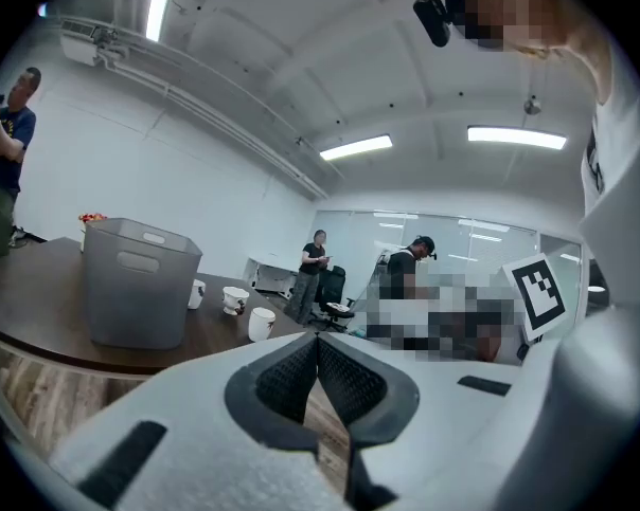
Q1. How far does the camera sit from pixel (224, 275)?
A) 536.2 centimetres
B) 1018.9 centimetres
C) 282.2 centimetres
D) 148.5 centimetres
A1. C

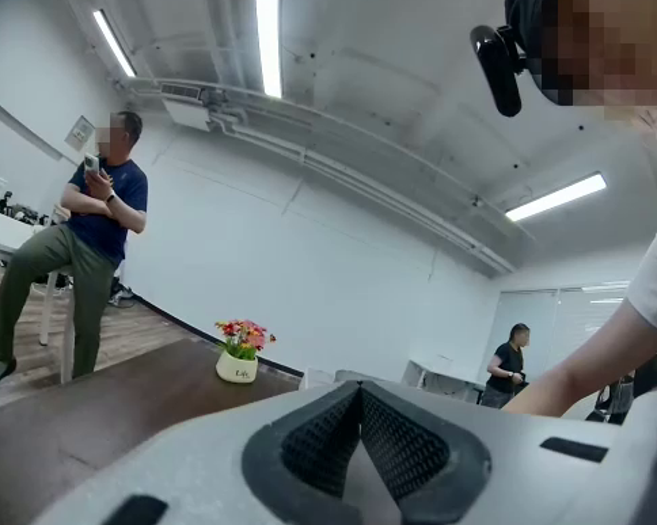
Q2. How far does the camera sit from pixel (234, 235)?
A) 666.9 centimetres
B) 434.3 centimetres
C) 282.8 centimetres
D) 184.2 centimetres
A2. C

